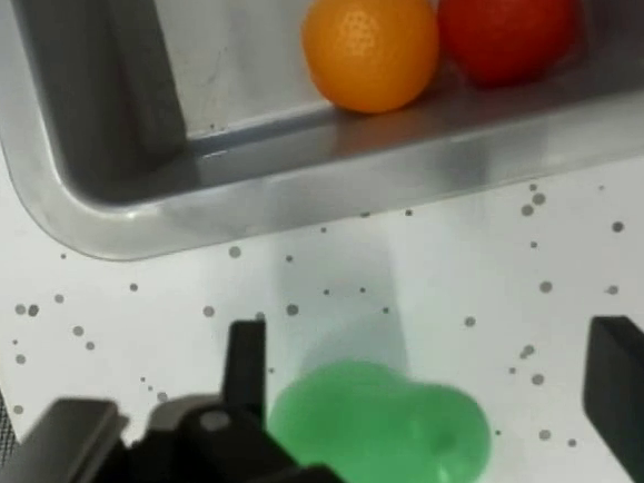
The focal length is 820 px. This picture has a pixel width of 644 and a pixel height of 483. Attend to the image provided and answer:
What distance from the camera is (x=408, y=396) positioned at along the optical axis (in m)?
0.198

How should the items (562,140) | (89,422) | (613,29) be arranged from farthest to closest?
1. (613,29)
2. (562,140)
3. (89,422)

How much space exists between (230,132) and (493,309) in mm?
100

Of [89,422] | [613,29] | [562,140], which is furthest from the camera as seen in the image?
[613,29]

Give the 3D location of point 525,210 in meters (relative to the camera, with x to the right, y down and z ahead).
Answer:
(0.050, -0.007, 0.203)

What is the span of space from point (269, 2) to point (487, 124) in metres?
0.086

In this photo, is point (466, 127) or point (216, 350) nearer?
point (466, 127)

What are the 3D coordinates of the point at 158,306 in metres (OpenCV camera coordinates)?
(-0.043, 0.017, 0.213)

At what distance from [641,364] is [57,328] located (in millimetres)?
146

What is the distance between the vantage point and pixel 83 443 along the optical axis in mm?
109

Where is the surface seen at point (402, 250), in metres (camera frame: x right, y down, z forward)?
(0.020, 0.002, 0.207)

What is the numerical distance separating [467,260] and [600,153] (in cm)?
4.1

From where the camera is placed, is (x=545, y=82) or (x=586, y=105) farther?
(x=545, y=82)

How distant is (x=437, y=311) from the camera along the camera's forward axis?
21.1 cm

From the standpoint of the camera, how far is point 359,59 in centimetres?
21.5

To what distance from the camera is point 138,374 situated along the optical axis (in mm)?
218

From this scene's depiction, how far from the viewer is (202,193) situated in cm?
20.5

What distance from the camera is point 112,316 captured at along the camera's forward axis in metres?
0.214

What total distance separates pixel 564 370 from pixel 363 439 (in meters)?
0.061

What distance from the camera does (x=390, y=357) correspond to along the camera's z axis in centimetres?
21.4

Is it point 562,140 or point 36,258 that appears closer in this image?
point 562,140

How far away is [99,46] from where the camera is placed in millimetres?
238

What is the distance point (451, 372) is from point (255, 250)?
0.199 ft
